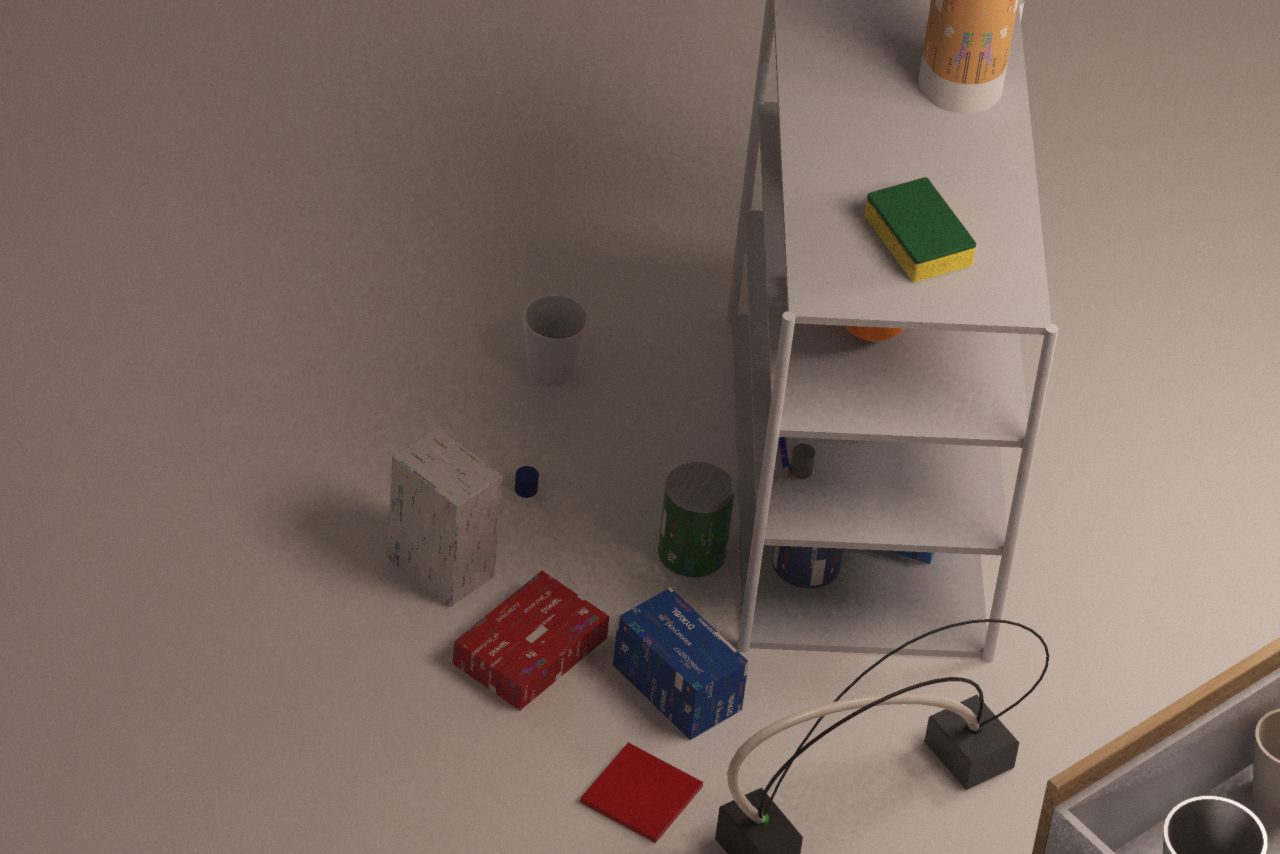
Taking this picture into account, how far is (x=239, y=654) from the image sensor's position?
4.964 meters

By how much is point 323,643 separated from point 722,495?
0.450 m

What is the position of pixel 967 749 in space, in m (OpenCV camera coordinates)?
(0.338, 0.333, 4.890)

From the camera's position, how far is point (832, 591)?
5077mm

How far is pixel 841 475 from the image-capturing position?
16.320ft

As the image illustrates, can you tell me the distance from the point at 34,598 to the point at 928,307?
1.016m

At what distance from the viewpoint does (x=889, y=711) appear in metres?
4.977

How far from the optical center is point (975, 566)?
201.54 inches

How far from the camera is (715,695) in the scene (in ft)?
16.091

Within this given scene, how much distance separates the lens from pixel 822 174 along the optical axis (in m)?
4.820

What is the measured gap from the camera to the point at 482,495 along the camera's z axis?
494.7 cm

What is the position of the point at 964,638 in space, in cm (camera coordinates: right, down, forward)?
(34.5, 22.5, 504.5)

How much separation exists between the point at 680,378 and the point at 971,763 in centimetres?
65.1

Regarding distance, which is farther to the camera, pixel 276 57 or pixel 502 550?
pixel 276 57

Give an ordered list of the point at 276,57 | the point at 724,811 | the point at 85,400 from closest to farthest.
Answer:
the point at 724,811, the point at 85,400, the point at 276,57

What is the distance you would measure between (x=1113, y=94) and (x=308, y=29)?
96.8 cm

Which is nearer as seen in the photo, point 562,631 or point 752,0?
point 562,631
